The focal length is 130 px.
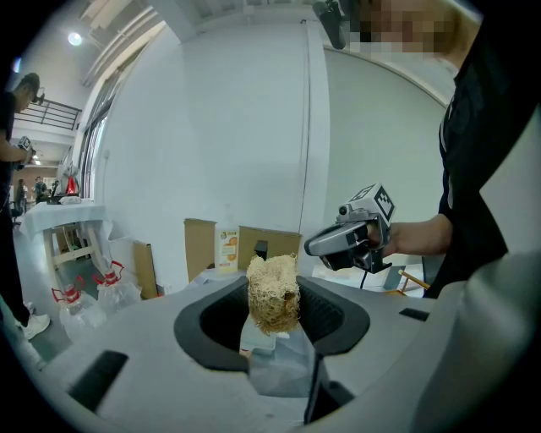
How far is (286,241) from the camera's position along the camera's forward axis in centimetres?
56.0

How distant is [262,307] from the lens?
9.3cm

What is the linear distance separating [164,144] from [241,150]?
1.793ft

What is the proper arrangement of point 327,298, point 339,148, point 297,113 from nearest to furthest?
point 327,298 → point 297,113 → point 339,148

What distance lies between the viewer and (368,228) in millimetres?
182

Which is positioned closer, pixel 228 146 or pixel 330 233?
pixel 330 233

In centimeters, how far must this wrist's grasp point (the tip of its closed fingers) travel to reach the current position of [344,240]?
12.9

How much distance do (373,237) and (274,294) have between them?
0.20 metres

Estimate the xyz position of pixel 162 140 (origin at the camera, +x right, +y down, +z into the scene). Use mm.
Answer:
(-689, -469, 610)

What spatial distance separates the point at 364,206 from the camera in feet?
0.65

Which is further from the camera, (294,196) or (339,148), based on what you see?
(339,148)

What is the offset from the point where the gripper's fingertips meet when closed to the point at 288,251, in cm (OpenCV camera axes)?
(7.6, 11.9, 45.3)

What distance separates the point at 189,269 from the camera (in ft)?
2.07

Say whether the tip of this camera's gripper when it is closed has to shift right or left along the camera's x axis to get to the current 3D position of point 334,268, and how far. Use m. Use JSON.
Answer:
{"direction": "right", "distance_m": 0.116}

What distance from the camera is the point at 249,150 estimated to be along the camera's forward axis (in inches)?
22.28

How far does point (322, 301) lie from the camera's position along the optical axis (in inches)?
2.62

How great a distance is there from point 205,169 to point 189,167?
0.11 m

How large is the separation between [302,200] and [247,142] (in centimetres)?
38.1

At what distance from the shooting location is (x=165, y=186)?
2.067 feet

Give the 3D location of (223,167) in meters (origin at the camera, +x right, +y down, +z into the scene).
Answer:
(-0.227, -0.224, 0.586)

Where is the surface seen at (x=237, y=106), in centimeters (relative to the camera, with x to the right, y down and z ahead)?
(-17.0, -56.6, 55.1)

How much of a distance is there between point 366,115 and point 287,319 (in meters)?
1.19

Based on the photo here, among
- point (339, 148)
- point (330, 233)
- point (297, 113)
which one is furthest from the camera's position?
point (339, 148)

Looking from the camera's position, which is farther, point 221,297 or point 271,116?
point 271,116

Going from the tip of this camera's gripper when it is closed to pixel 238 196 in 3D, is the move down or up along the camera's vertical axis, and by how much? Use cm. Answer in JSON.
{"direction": "up", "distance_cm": 13.4}

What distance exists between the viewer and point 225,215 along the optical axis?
603mm

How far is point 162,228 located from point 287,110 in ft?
3.20
